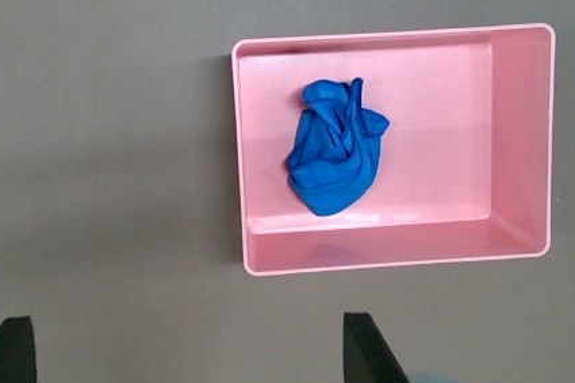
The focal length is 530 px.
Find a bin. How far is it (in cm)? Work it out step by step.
Pixel: (398, 249)
Edge pixels: (238, 158), (551, 140)
Apparent size = sqrt((551 - 238)**2 + (158 - 140)**2) = 314 px
True size ~ 33.6 cm
Depth = focal length * true size / apparent size = 530 * 33.6 / 314 = 56.7 cm
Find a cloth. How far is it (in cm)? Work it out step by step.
Pixel: (334, 149)
Edge pixels: (319, 216), (352, 81)
Apparent size = sqrt((352 - 319)**2 + (216 - 81)**2) = 139 px
True size ~ 16.0 cm
Depth = focal length * true size / apparent size = 530 * 16.0 / 139 = 61.0 cm
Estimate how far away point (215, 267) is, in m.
0.64
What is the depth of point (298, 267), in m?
0.55
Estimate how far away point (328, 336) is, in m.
0.66
